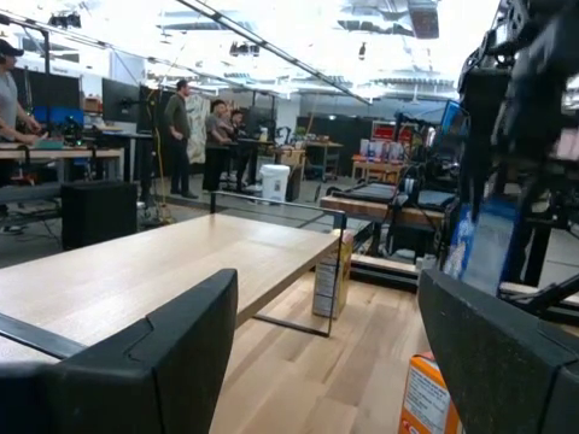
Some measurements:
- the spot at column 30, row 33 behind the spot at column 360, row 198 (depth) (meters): 1.9
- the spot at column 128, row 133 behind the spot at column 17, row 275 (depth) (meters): 3.6
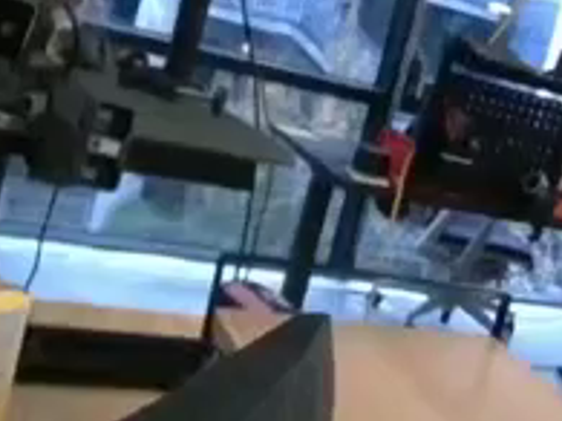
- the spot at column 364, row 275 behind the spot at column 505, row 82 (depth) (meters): 1.4
